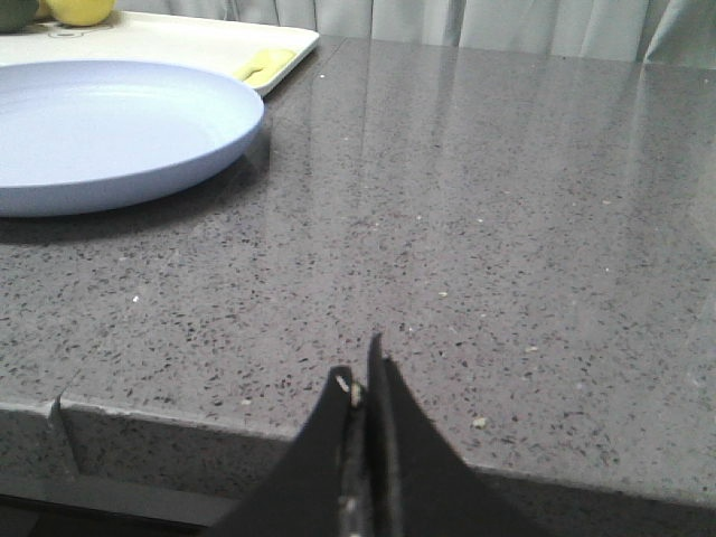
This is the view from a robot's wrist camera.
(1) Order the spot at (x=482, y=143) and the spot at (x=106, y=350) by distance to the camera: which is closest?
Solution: The spot at (x=106, y=350).
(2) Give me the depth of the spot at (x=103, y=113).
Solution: 0.399 m.
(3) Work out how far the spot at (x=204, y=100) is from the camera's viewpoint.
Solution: 0.406 m.
